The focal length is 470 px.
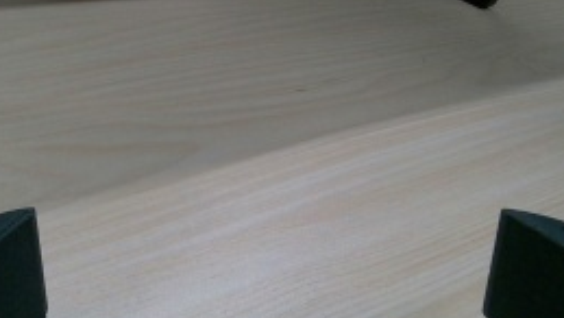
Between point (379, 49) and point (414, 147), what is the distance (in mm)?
124

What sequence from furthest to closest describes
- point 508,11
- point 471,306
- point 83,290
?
point 508,11, point 471,306, point 83,290

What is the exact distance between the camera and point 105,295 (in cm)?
14.6

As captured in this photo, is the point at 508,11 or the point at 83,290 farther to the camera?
the point at 508,11

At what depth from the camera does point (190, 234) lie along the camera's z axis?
0.578 ft

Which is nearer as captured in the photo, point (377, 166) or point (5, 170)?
point (5, 170)

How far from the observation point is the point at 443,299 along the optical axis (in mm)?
179

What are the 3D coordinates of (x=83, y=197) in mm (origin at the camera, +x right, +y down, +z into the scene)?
(-79, 15, 179)

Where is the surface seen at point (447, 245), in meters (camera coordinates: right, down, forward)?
(0.068, 0.036, 0.203)

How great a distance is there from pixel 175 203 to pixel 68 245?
0.045m

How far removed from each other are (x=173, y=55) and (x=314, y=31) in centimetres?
12.1

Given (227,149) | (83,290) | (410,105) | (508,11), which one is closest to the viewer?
(83,290)

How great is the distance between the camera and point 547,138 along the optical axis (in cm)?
29.9

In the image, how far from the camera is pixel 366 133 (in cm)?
26.1

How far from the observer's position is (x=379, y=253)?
0.190m

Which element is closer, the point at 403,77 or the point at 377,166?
the point at 377,166

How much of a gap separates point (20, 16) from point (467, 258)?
0.288 metres

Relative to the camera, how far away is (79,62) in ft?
0.852

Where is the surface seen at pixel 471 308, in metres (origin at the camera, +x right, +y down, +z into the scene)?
(0.068, 0.055, 0.178)

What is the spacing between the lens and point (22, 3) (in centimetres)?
30.3

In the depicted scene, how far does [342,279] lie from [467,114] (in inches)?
6.71

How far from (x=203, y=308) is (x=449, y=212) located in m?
0.125

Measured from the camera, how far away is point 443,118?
0.962 ft
